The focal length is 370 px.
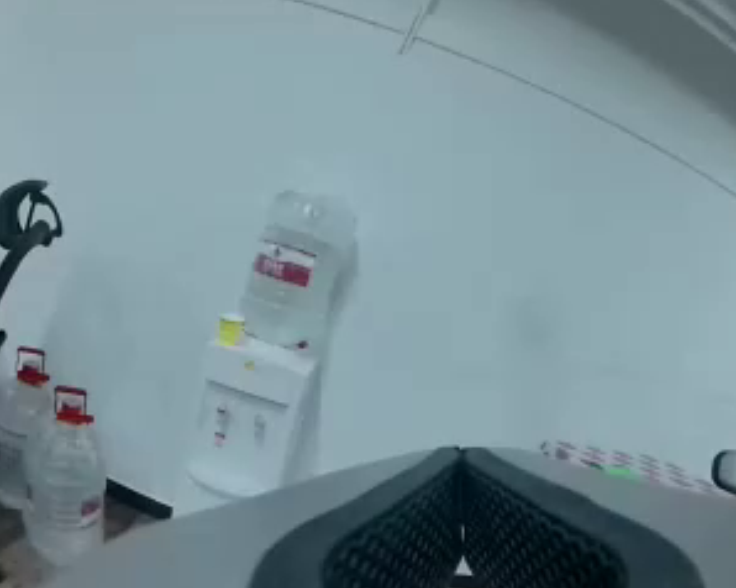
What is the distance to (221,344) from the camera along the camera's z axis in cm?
104.6

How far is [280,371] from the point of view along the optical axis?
103.9cm

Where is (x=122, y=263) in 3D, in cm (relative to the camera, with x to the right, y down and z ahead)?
(-93.4, -10.4, 134.6)

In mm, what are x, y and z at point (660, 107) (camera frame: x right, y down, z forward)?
(1384, -918, 1316)

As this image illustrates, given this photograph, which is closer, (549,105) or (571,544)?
(571,544)

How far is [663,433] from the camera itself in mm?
1303

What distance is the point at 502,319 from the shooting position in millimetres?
1319

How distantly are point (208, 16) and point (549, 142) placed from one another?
5.057ft

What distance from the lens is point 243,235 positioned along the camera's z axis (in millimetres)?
1340

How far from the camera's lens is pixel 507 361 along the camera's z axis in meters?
1.318

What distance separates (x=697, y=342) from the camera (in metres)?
1.305

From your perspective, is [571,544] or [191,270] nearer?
[571,544]

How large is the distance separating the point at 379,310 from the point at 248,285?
45.2 centimetres

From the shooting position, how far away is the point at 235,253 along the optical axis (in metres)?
1.339

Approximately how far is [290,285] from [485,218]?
74.5cm

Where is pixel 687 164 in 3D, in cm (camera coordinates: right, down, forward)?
(152.0, -63.0, 131.1)

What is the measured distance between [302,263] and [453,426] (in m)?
0.798

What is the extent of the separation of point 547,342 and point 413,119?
1.009 m

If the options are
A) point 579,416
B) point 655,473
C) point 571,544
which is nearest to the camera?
point 571,544

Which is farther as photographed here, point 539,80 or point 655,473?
point 539,80

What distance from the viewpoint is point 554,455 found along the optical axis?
1125 mm

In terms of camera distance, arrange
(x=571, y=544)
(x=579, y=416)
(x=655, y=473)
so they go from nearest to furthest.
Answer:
(x=571, y=544), (x=655, y=473), (x=579, y=416)

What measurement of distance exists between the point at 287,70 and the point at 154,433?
4.800 ft
